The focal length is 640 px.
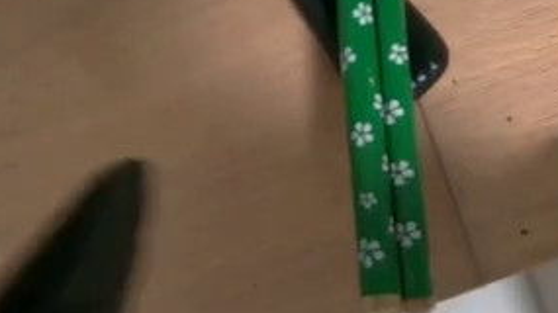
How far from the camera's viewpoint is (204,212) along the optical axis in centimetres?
15.1

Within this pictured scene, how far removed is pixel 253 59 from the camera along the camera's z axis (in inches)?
6.14

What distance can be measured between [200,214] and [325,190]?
0.030 meters

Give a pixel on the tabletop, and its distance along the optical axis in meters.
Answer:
(61, 61), 0.162 meters

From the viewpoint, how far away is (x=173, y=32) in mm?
160

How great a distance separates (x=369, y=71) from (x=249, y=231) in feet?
0.151

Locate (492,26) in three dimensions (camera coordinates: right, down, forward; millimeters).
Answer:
(50, -31, 149)

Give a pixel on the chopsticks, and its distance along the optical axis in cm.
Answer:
(382, 79), 13.8 cm

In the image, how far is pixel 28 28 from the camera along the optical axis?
0.539 feet

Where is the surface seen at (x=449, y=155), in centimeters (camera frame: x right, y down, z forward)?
(4.0, 0.0, 14.6)

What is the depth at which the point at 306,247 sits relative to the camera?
14.8 centimetres

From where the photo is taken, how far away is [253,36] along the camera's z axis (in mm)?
156

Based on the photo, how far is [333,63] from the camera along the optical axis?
15.2 cm

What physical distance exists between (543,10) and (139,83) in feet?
0.319

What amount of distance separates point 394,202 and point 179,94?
0.059 meters

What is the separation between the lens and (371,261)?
0.425 feet
